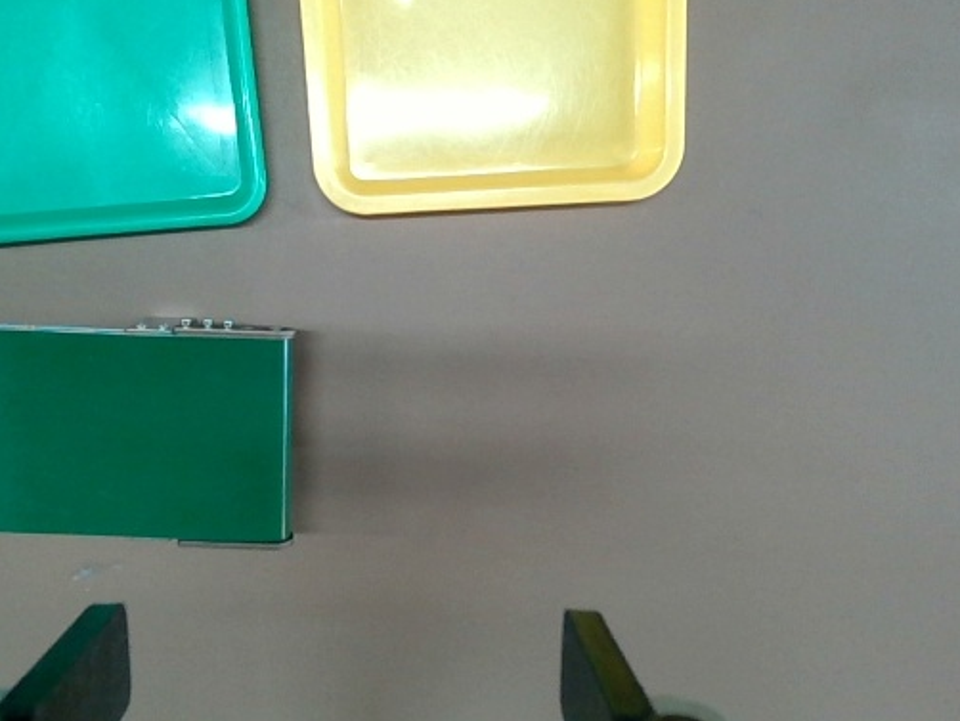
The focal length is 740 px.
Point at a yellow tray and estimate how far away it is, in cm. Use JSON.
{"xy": [490, 50], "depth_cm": 53.3}
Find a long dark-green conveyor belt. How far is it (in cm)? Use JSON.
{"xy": [35, 423], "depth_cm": 51.4}
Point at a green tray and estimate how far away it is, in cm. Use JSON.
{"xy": [69, 62], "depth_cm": 53.4}
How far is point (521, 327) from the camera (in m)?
0.570
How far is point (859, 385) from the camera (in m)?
0.579
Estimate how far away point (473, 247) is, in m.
0.558
